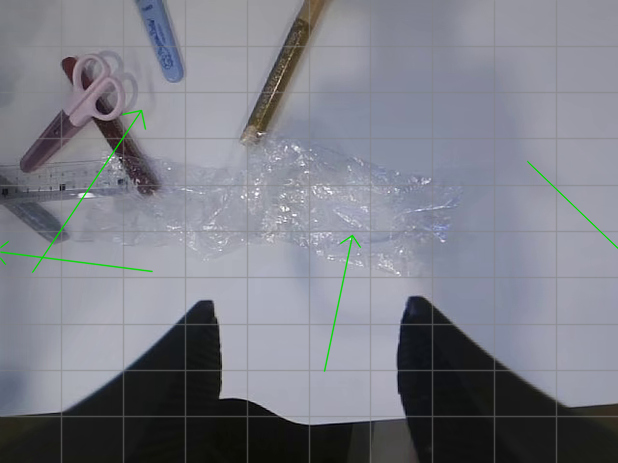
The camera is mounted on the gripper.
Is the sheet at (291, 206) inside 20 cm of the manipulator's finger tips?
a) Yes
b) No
b)
